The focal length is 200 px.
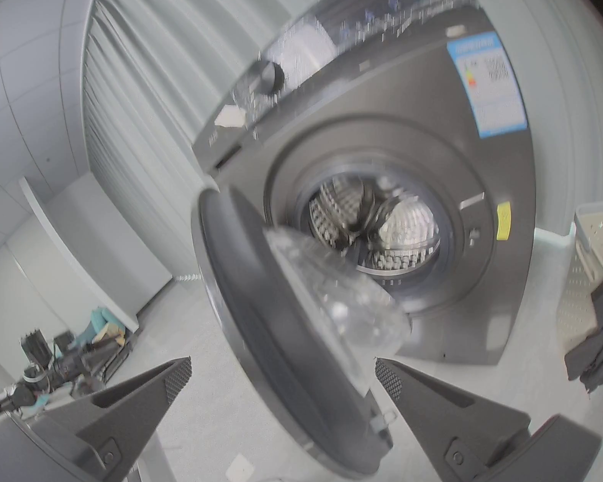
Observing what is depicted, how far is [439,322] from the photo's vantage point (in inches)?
15.44

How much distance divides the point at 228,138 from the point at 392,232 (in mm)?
566

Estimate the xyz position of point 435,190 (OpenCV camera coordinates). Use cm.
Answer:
(19.7, -7.6, 26.4)

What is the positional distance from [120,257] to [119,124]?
2214 mm

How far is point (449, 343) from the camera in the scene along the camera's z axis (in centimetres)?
40.7

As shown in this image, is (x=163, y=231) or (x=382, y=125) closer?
(x=382, y=125)

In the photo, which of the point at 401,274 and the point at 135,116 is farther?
the point at 135,116

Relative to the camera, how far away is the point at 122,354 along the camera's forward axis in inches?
58.06

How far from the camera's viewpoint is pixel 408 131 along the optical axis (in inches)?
9.16

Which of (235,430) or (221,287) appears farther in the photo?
(235,430)

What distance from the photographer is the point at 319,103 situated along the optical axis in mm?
257

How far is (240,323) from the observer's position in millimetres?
92

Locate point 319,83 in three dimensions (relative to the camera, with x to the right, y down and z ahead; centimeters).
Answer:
(2.9, -21.6, 23.7)

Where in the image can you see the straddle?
[132,410]

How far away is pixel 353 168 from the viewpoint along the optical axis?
0.306m

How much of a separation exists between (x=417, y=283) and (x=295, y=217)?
0.295m

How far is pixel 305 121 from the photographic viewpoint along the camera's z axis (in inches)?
11.23

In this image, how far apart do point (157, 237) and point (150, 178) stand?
3.860 feet
